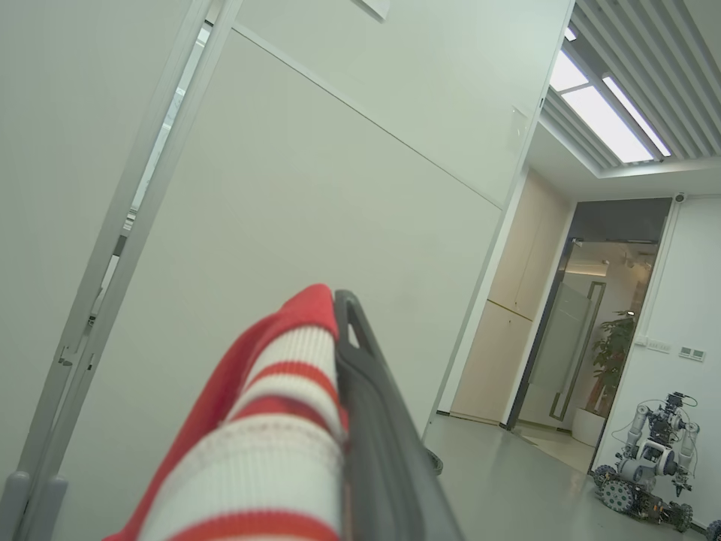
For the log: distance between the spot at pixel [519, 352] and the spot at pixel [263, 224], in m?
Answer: 4.05
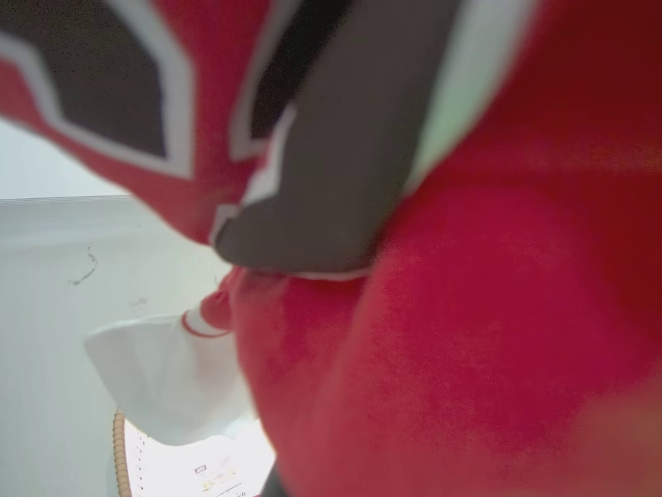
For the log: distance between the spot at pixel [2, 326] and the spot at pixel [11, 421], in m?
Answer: 0.15
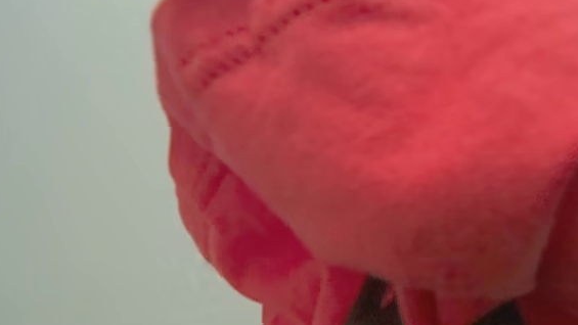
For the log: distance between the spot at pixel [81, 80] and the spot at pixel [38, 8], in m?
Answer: 0.09
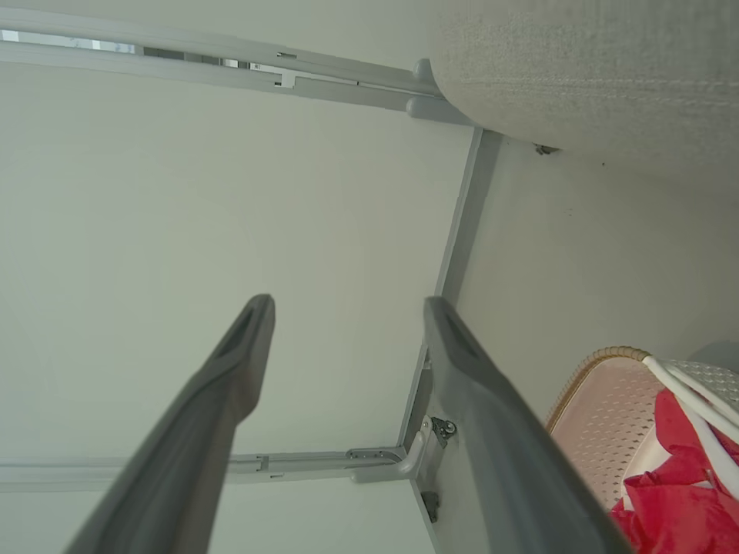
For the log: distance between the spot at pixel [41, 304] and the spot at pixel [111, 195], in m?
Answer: 0.31
